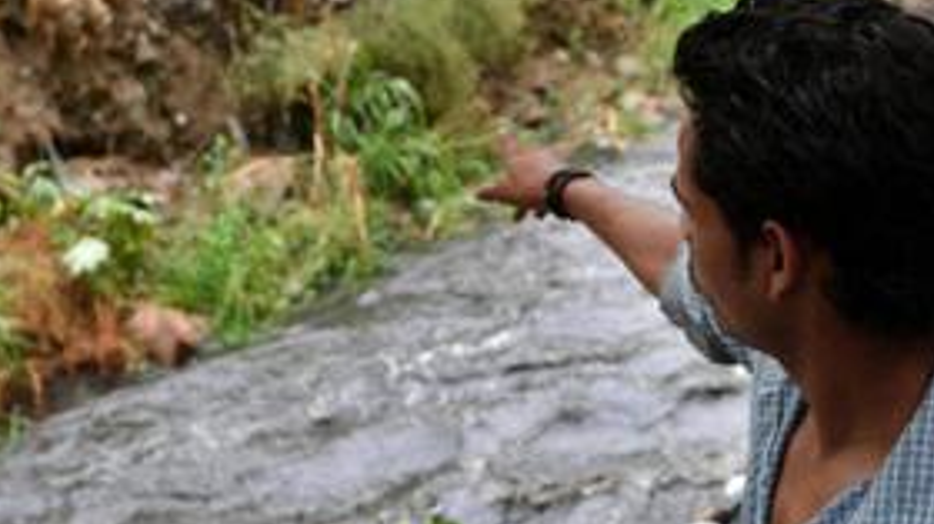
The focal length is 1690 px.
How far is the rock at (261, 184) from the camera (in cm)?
753.3
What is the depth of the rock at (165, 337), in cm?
650.8
